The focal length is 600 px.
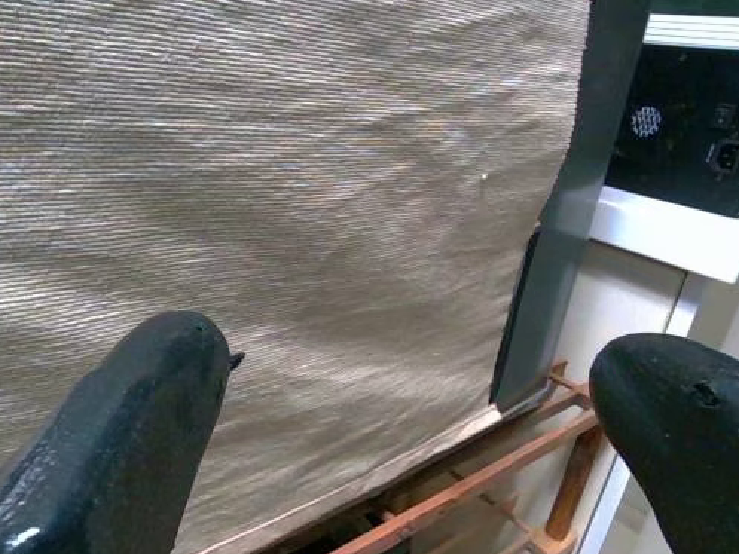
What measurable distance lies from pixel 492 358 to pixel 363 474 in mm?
116

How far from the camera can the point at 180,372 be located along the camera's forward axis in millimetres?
78

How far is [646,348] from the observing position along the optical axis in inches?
3.38

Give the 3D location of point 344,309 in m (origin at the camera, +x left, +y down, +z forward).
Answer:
(0.011, 0.015, 0.265)

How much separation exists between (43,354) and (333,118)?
0.13 meters

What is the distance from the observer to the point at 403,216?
0.872ft

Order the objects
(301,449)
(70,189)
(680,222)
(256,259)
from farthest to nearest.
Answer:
(680,222)
(301,449)
(256,259)
(70,189)

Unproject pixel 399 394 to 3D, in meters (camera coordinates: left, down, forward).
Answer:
(-0.016, 0.063, 0.317)

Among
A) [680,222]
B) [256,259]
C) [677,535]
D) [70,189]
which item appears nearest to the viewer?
[677,535]

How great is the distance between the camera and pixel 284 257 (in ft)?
0.76

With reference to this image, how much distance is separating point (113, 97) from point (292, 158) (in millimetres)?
64

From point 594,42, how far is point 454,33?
12.5 centimetres

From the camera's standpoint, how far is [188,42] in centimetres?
17.9

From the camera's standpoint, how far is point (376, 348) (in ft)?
0.96

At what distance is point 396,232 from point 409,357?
3.09 inches

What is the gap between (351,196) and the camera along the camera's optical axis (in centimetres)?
24.1

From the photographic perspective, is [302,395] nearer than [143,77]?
No

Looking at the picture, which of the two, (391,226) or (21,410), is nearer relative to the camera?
(21,410)

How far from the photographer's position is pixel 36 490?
55 mm

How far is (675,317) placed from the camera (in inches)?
19.92

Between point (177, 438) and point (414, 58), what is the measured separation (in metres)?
0.20

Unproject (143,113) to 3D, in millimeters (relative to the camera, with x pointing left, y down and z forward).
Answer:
(67, -48, 178)

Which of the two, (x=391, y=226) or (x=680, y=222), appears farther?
(x=680, y=222)
